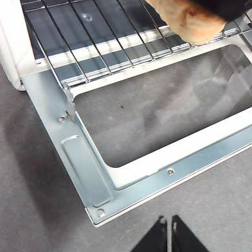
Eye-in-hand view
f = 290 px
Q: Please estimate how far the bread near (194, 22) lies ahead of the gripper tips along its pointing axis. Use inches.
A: 5.3 inches
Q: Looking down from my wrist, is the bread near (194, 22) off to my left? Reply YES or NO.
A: NO
